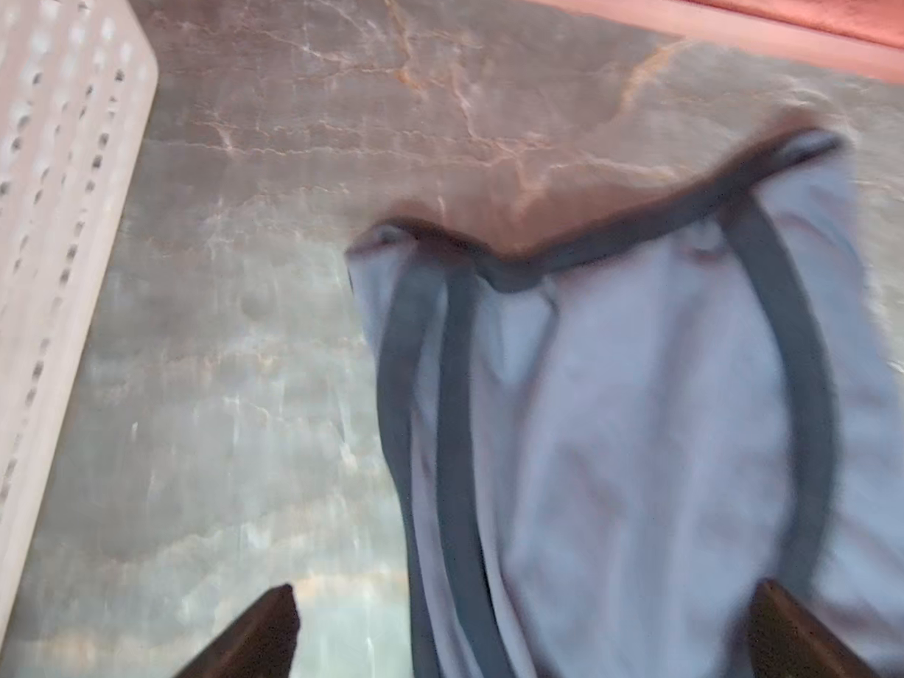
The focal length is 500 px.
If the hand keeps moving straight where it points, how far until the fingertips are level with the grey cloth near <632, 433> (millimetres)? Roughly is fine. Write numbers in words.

one hundred thirteen millimetres

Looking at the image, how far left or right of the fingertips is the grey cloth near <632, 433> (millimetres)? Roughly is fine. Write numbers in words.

right by forty-nine millimetres

